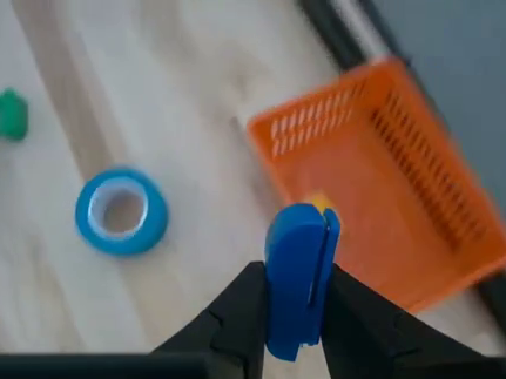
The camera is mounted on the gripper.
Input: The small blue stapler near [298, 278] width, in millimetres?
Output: 15 millimetres
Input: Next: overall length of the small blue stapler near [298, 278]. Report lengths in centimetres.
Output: 4.2 centimetres
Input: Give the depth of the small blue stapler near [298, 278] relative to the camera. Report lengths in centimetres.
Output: 9.2 centimetres
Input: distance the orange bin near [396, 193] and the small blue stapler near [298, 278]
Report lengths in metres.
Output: 0.223 metres
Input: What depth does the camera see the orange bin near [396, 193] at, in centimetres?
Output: 29.1 centimetres
